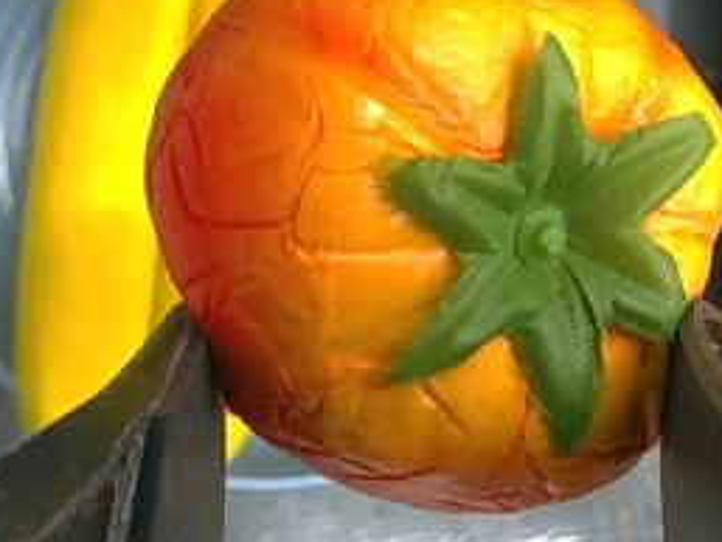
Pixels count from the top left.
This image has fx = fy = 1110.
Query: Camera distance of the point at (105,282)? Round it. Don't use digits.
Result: Twenty-seven centimetres
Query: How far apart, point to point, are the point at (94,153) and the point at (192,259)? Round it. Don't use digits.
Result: Fifteen centimetres
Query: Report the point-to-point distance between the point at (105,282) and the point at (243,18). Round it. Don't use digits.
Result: Fifteen centimetres
